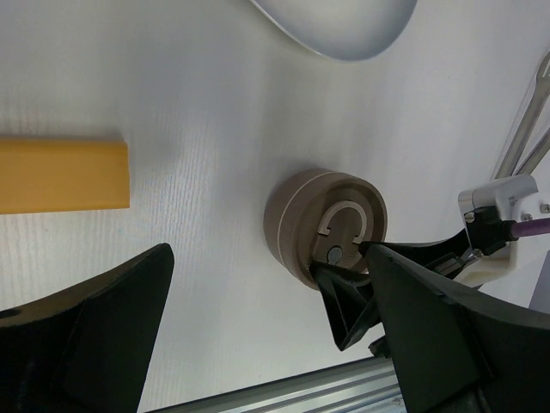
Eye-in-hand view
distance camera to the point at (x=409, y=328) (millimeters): 107
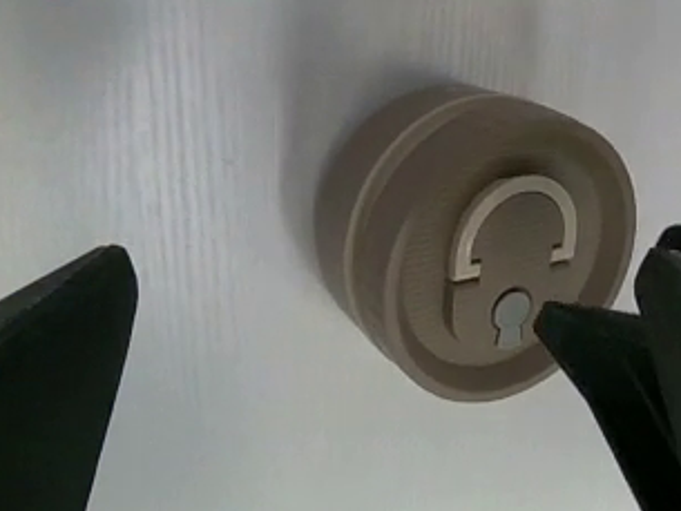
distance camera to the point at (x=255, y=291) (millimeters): 357
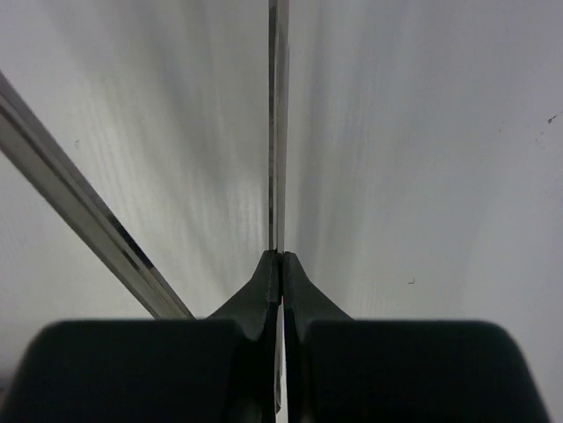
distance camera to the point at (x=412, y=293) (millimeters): 230
